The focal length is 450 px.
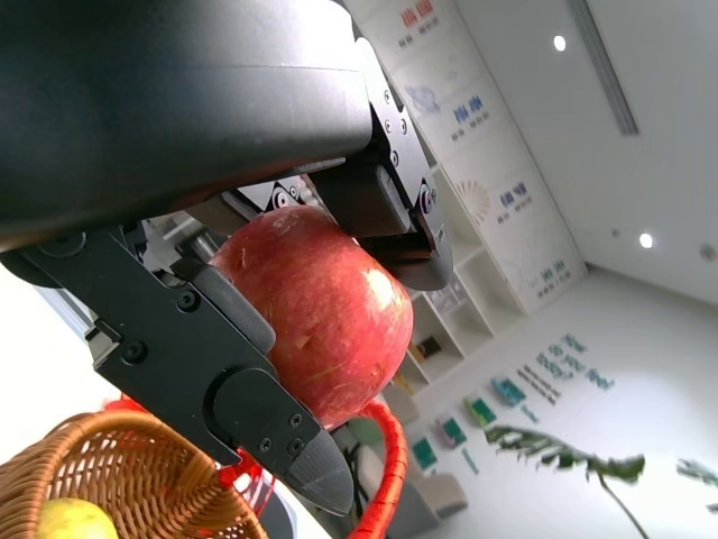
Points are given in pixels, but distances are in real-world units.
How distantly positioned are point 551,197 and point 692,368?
67.28 inches

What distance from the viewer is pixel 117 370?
0.284ft

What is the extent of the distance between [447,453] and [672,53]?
283.6 cm

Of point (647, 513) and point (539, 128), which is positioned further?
point (539, 128)

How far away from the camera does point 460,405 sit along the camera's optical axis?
11.999 ft

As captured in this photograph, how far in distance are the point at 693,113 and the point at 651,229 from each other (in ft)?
3.25

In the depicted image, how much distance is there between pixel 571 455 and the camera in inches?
66.51

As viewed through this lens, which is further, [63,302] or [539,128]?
[539,128]

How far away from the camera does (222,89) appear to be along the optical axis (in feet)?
0.22

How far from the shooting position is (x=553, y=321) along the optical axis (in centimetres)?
379.0

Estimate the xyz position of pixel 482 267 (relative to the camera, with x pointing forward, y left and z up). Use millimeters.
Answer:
(4076, -1079, 15)

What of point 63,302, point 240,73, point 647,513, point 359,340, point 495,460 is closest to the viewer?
point 240,73

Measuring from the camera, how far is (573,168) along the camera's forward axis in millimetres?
3306

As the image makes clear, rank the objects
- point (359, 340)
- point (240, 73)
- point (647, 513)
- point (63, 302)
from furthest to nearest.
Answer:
point (647, 513), point (63, 302), point (359, 340), point (240, 73)

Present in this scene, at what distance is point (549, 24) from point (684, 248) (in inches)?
64.84

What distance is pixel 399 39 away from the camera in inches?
129.75

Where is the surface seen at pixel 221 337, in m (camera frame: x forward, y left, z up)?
(0.097, 0.031, -0.015)

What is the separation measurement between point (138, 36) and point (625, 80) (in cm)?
295.3

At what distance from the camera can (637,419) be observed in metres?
2.65

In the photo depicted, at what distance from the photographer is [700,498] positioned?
216.1 cm

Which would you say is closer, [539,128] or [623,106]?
[623,106]

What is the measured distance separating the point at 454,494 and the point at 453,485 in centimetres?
7.5

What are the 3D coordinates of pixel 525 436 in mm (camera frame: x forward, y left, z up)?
(1914, -694, -722)
